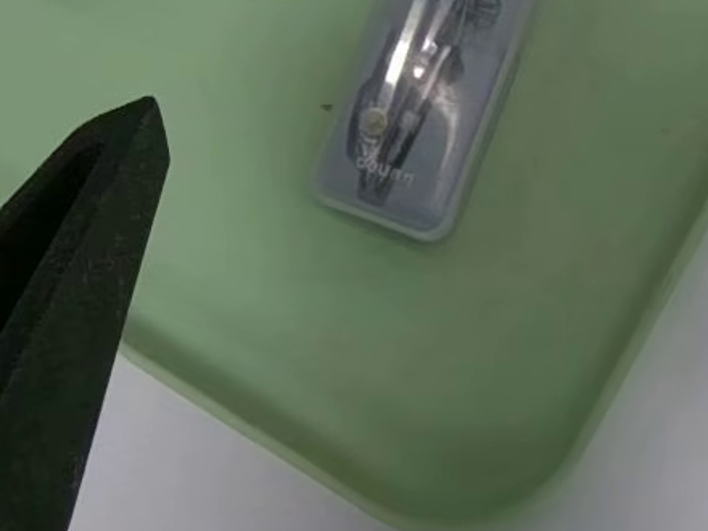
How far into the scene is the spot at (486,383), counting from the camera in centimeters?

About 24.4 centimeters

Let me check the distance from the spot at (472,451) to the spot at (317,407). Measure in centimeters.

About 3.8 centimeters

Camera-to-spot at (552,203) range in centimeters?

About 24.4 centimeters

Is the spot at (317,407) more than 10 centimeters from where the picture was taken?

Yep

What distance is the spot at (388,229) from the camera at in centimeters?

About 25.2 centimeters

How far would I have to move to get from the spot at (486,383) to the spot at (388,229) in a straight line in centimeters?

About 4.3 centimeters

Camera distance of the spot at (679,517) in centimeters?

About 23.3 centimeters

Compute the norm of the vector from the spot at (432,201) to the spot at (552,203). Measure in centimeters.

About 3.0 centimeters

